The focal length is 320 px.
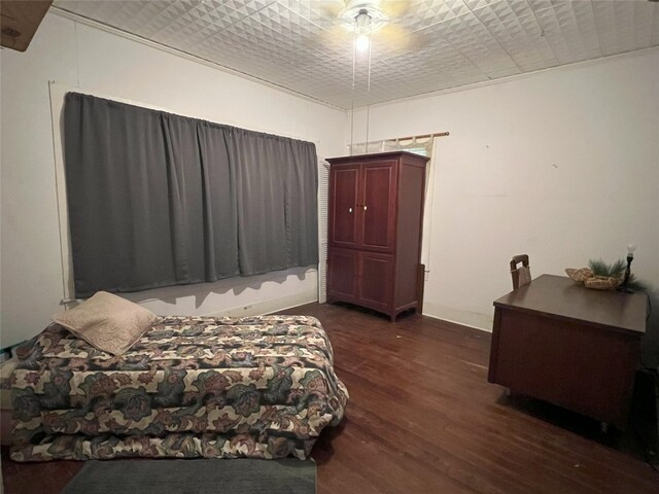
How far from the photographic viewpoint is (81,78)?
2.41 metres

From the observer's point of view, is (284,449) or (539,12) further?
(539,12)

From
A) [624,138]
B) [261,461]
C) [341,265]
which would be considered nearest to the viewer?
[261,461]

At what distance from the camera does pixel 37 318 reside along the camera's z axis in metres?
2.38

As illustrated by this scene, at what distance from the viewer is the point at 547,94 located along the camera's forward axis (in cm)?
302

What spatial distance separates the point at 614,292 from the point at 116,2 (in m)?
4.12

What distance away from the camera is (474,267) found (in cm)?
357

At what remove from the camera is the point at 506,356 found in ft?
7.09

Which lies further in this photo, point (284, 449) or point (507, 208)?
point (507, 208)

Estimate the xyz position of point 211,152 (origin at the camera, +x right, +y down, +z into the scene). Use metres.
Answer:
(-1.14, -0.91, 3.10)

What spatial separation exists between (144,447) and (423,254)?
3256 mm

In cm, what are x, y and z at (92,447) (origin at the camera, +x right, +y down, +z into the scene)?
(-126, 106, 169)

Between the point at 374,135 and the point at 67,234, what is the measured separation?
3.50m

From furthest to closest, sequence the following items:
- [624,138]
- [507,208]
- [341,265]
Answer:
1. [341,265]
2. [507,208]
3. [624,138]

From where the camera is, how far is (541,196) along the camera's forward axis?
310 cm

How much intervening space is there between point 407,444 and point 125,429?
156 cm

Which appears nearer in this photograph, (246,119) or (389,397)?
(389,397)

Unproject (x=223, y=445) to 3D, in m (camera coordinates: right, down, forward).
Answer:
(-0.57, 1.07, 1.73)

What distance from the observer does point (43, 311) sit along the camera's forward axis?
2391 millimetres

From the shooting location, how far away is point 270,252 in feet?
12.2

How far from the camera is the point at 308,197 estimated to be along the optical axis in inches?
159

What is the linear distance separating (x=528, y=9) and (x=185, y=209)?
3.05 m

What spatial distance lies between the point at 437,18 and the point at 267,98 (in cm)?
199
